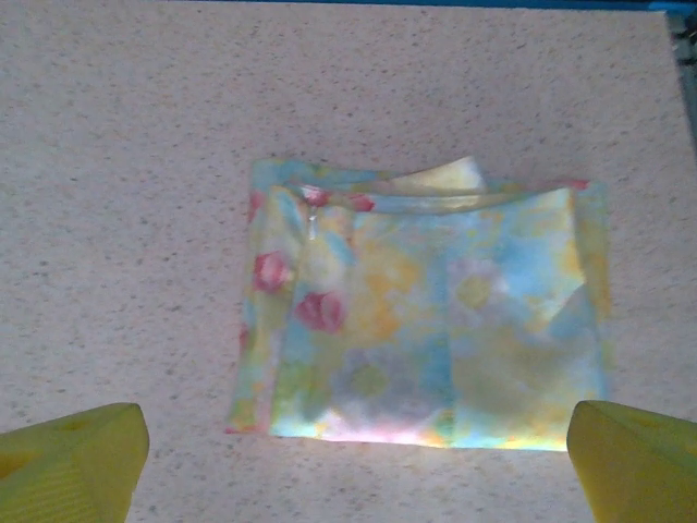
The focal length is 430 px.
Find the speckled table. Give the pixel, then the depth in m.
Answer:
(132,131), 0.346 m

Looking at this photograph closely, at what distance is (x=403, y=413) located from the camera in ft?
0.83

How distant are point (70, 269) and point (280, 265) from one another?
0.543ft

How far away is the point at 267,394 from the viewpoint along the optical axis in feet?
0.83

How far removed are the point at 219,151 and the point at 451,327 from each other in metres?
0.22

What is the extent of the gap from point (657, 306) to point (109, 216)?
0.41m

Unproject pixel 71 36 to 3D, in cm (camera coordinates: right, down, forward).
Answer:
(-24.7, -20.3, 37.4)

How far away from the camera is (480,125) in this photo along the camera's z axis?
0.34 m

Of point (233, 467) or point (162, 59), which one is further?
point (162, 59)

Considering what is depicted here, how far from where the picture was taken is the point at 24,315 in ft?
0.99

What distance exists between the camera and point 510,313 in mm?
277

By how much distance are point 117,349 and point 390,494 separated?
209 millimetres

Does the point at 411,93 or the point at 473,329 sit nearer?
the point at 473,329

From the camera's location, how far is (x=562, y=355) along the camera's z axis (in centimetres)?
26.4

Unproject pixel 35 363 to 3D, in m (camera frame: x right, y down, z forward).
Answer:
(-0.218, 0.068, 0.293)

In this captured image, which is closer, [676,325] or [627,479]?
[627,479]

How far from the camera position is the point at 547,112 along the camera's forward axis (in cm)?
34.8

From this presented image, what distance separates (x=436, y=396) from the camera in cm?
25.7
